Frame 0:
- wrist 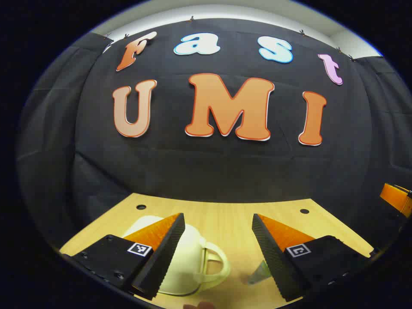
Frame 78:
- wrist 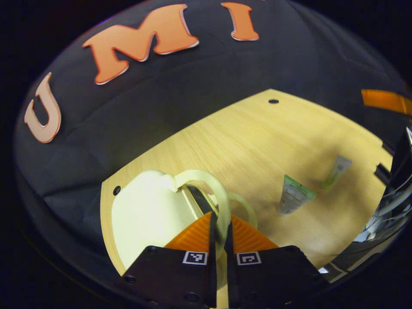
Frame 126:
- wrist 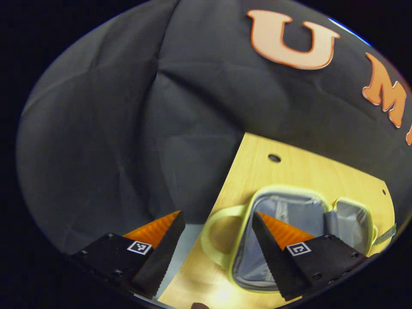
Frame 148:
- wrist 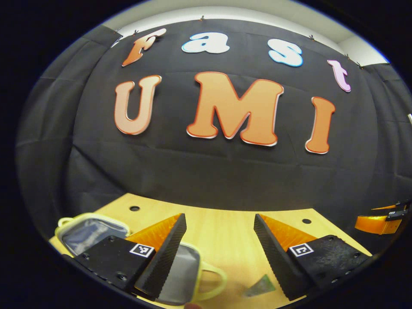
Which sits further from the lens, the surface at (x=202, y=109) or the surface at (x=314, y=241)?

the surface at (x=202, y=109)

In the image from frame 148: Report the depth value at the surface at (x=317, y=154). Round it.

~0.52 meters

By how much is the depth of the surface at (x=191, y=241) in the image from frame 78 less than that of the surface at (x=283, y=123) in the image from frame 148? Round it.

0.43 meters

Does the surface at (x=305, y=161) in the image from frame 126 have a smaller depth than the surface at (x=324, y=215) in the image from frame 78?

no

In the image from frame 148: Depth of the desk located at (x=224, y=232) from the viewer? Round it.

~0.45 meters

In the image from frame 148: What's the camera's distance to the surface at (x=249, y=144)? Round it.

~0.55 meters

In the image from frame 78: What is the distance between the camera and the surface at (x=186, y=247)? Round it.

~0.07 meters

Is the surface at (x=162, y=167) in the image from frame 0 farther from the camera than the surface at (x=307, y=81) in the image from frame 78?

yes

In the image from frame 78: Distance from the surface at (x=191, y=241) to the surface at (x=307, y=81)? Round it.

~0.74 meters

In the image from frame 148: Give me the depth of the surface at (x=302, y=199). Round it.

~0.58 meters

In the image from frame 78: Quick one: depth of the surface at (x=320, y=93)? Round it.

~0.46 meters

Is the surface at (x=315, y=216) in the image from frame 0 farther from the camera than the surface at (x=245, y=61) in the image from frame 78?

yes

